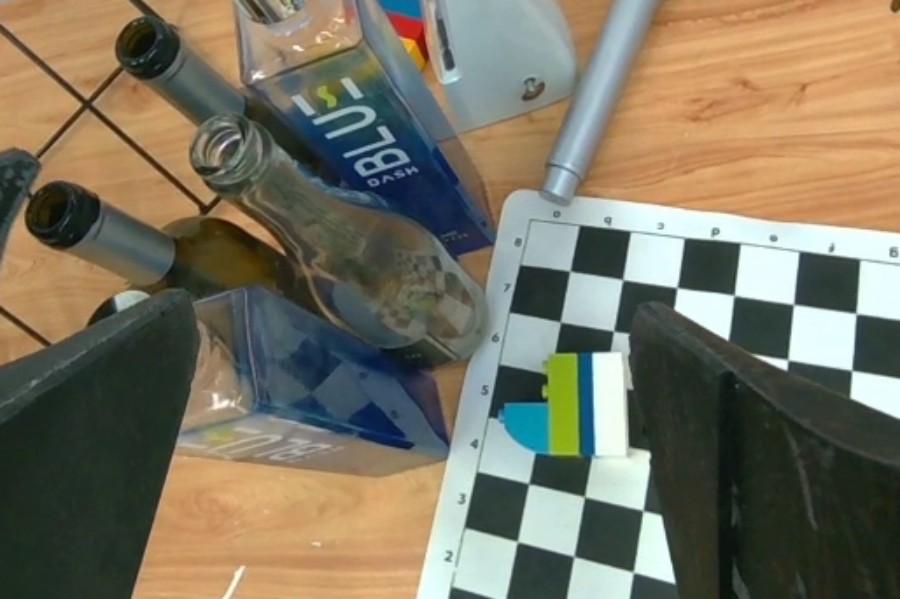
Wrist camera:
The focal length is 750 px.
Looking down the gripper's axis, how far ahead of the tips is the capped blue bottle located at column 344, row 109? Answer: 19.0 centimeters
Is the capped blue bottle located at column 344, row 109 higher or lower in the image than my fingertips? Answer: higher
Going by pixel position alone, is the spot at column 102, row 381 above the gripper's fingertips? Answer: no
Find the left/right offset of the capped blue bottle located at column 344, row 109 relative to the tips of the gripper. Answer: left by 4.0 centimeters
